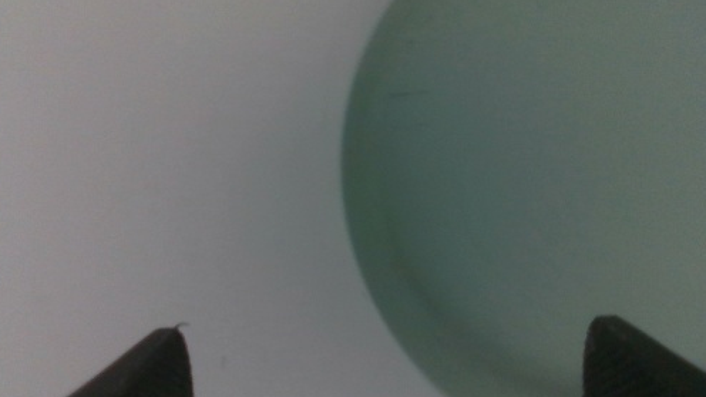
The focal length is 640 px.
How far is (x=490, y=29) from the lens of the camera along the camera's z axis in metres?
0.23

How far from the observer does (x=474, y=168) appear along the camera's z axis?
8.79 inches

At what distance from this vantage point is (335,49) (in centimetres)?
22.6

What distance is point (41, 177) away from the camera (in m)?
0.22

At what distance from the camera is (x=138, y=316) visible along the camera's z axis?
219 millimetres

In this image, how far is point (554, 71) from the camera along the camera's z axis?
0.23 m

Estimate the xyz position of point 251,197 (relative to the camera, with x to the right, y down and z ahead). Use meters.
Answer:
(-0.035, 0.000, 0.222)

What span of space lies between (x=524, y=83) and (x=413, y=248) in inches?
2.74

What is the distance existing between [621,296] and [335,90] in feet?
0.40

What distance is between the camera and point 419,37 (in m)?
0.23

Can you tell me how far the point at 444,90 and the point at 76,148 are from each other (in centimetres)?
12.7

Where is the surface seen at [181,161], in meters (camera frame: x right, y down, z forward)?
(-0.059, -0.013, 0.222)

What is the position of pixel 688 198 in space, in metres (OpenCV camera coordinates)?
(0.118, 0.000, 0.226)

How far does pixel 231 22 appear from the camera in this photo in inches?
8.90

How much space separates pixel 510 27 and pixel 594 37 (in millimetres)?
30

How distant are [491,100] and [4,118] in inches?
6.53

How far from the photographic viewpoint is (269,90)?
225 millimetres

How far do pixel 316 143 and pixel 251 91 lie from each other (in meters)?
0.03
